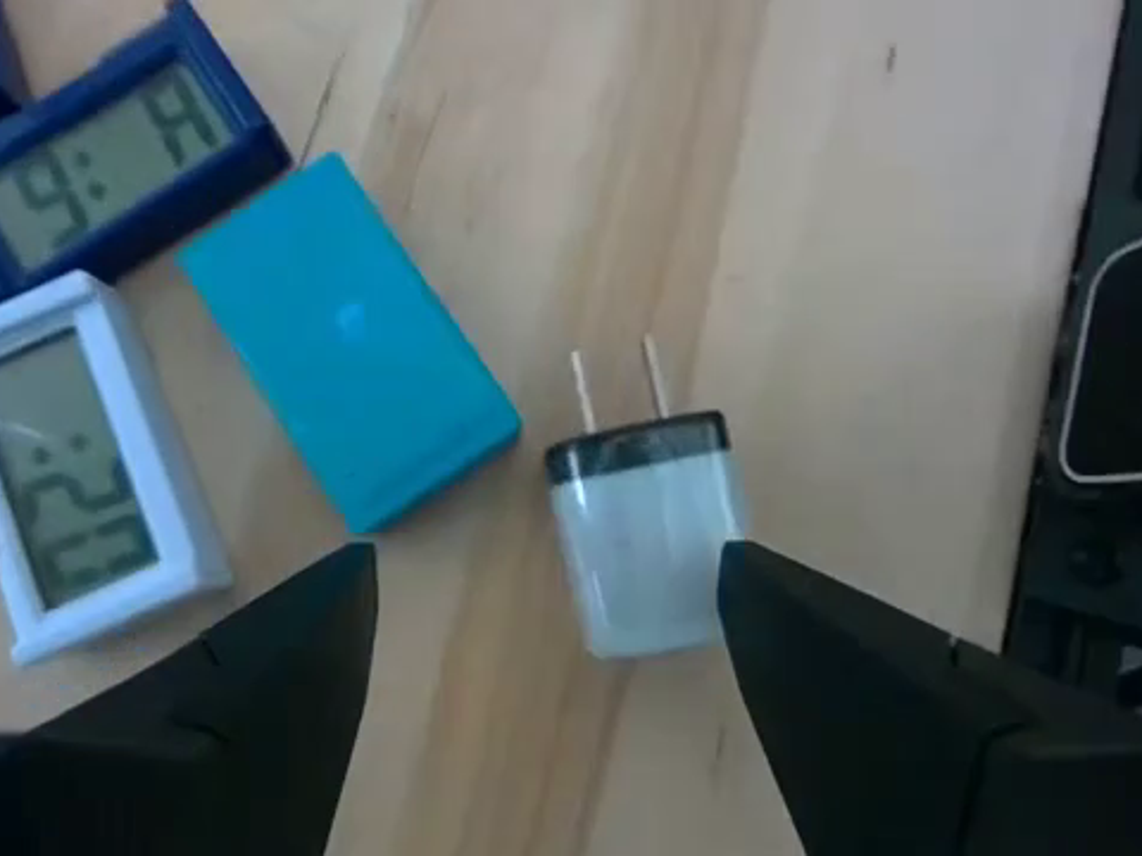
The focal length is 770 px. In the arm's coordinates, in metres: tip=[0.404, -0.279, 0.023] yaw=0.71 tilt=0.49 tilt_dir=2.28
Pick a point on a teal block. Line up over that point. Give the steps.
Teal block: pixel (355, 338)
Where the gripper would land: (541, 564)
Offset right in the image: about -0.032 m
Offset up in the image: about 0.039 m
Image right, in the arm's axes = (cos(yaw), sin(yaw)) = (cos(0.71), sin(0.71)) = (0.758, 0.652)
Image up, in the arm's axes = (-sin(yaw), cos(yaw)) = (-0.652, 0.758)
Move = offset right * image right + offset up * image up = -0.032 * (0.758, 0.652) + 0.039 * (-0.652, 0.758) = (-0.050, 0.009) m
Target = tip + move = (0.404, -0.279) + (-0.050, 0.009) = (0.354, -0.270) m
Distance to move = sqrt((-0.050)^2 + 0.009^2) = 0.051 m
Lined up before the move (within 0.02 m)? 0.051 >= 0.02, so no
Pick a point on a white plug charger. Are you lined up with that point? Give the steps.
White plug charger: pixel (650, 536)
Where the gripper would land: (541, 564)
Offset right in the image: about 0.015 m
Offset up in the image: about 0.005 m
Image right, in the arm's axes = (cos(yaw), sin(yaw)) = (cos(0.71), sin(0.71)) = (0.758, 0.652)
Image up, in the arm's axes = (-sin(yaw), cos(yaw)) = (-0.652, 0.758)
Move = offset right * image right + offset up * image up = 0.015 * (0.758, 0.652) + 0.005 * (-0.652, 0.758) = (0.008, 0.014) m
Target = tip + move = (0.404, -0.279) + (0.008, 0.014) = (0.412, -0.265) m
Distance to move = sqrt(0.008^2 + 0.014^2) = 0.016 m
Lined up (within 0.02 m)? 0.016 < 0.02, so yes
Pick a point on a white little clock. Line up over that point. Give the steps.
White little clock: pixel (77, 464)
Where the gripper would land: (541, 564)
Offset right in the image: about -0.082 m
Offset up in the image: about 0.018 m
Image right, in the arm's axes = (cos(yaw), sin(yaw)) = (cos(0.71), sin(0.71)) = (0.758, 0.652)
Image up, in the arm's axes = (-sin(yaw), cos(yaw)) = (-0.652, 0.758)
Move = offset right * image right + offset up * image up = -0.082 * (0.758, 0.652) + 0.018 * (-0.652, 0.758) = (-0.074, -0.040) m
Target = tip + move = (0.404, -0.279) + (-0.074, -0.040) = (0.330, -0.319) m
Distance to move = sqrt((-0.074)^2 + (-0.040)^2) = 0.084 m
Lined up before the move (within 0.02 m)? 0.084 >= 0.02, so no
